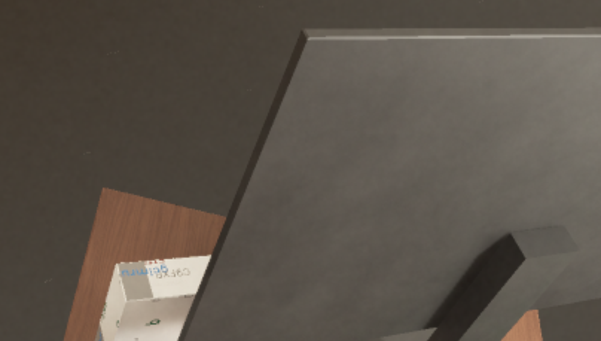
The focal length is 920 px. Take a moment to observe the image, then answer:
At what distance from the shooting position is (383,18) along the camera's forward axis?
2.431m

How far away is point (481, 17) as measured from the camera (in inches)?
101.75

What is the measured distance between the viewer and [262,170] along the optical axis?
1.754ft

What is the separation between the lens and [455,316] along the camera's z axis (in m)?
0.782

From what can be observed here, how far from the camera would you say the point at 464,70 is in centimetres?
53.0

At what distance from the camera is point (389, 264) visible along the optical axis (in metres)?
0.684

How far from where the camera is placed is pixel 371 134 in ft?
1.792

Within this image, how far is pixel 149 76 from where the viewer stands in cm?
200.6

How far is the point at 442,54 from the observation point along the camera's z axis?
0.511 meters
